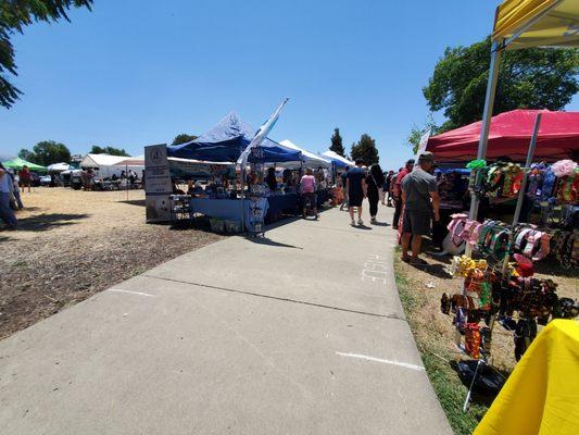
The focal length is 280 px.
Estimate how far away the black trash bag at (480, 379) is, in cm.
222.3
